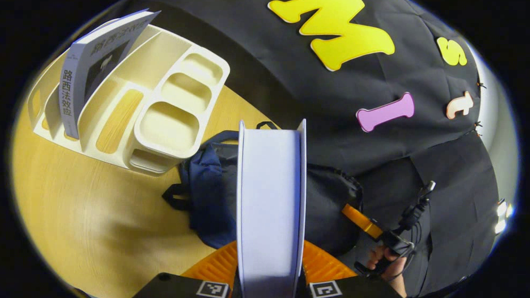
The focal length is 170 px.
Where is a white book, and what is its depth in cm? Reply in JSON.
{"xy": [271, 157], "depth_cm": 10.1}
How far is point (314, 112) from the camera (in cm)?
62.9
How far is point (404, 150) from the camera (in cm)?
68.7
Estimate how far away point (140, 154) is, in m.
0.204
